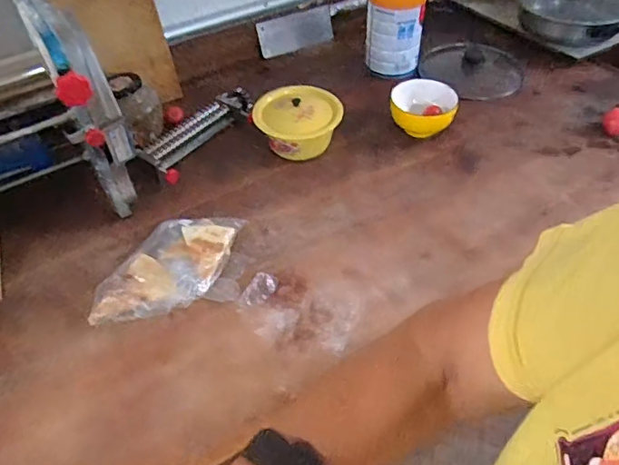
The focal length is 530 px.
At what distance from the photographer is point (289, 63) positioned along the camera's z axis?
1290 millimetres

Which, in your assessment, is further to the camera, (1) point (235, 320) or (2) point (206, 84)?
(2) point (206, 84)

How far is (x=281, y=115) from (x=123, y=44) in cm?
39.8

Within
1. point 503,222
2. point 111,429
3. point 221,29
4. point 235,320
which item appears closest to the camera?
point 111,429

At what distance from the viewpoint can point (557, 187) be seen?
98.2 cm

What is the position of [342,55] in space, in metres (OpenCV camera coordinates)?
(0.078, -0.418, 1.264)

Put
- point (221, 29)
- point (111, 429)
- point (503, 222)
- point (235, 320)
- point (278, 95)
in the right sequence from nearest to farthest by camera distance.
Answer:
point (111, 429) < point (235, 320) < point (503, 222) < point (278, 95) < point (221, 29)

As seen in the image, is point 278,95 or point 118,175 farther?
point 278,95

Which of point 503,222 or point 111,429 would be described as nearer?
point 111,429

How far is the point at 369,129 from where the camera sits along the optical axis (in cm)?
112.6

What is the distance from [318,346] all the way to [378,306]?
0.12 metres

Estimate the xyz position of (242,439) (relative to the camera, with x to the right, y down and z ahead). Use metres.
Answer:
(-0.088, 0.273, 0.706)

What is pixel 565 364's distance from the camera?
0.836 ft

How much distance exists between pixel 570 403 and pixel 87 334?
73.4 centimetres

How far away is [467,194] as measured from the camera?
98.3 centimetres

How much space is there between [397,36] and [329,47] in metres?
0.18

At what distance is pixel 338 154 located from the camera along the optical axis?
1095 millimetres

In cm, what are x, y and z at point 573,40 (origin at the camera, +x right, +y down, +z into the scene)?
(61.0, -44.4, 123.7)

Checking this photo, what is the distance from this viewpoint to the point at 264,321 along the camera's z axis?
822 mm

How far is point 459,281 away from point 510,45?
715 millimetres

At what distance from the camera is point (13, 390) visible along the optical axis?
75.8cm

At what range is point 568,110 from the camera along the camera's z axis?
1.13 m

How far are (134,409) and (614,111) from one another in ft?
3.48
